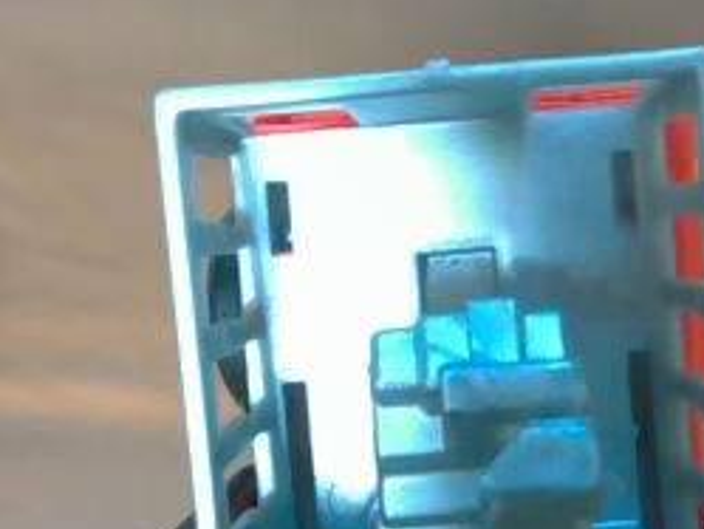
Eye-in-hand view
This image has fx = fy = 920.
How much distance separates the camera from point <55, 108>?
408 millimetres
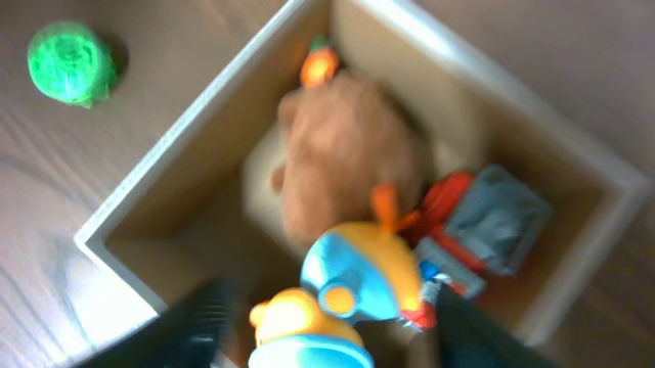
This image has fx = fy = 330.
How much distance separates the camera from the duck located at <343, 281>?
131 millimetres
